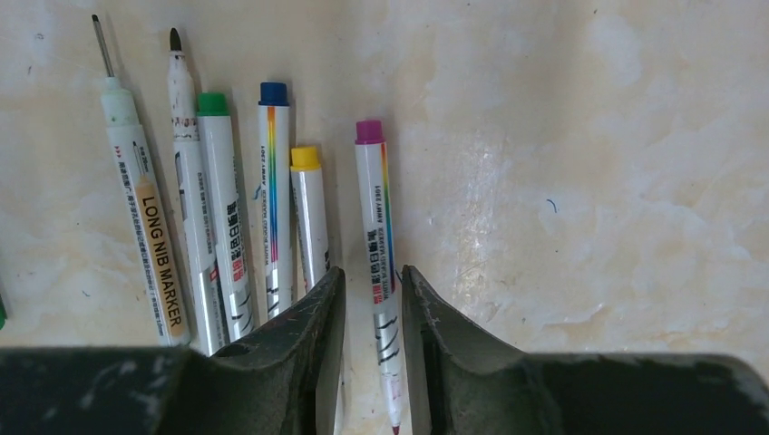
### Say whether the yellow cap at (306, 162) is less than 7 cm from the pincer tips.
yes

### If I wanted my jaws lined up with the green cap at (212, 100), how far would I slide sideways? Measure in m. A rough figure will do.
It's 0.05 m left.

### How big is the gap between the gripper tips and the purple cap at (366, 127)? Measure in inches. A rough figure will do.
Close to 2 in.

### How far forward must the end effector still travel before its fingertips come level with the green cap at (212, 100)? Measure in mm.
Close to 35 mm.

